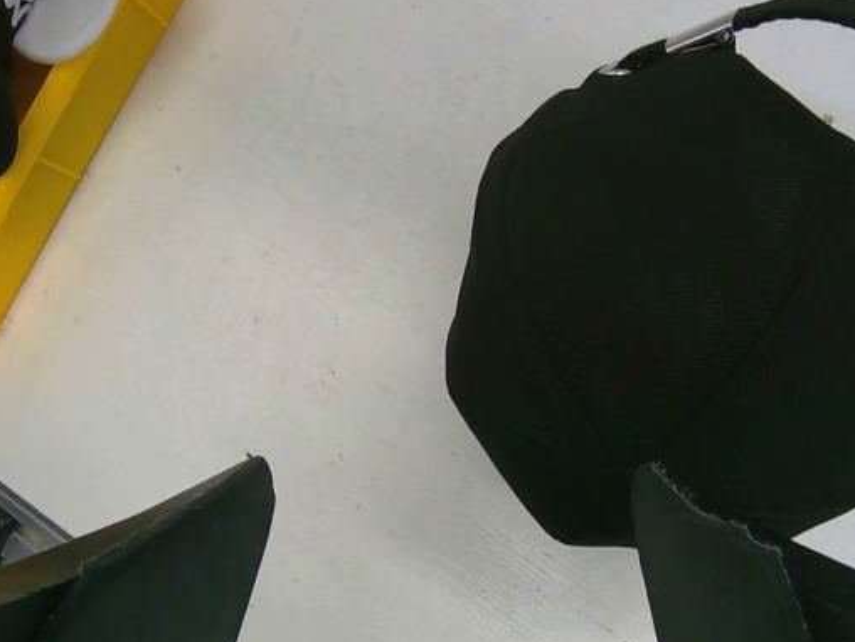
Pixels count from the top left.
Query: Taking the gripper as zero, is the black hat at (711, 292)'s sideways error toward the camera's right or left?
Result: right
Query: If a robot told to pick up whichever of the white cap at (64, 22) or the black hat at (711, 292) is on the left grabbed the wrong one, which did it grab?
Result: the black hat
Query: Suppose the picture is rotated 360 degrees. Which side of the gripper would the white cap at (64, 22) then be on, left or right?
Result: left
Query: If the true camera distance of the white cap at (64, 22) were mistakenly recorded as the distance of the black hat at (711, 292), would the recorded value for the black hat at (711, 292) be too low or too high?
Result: too high
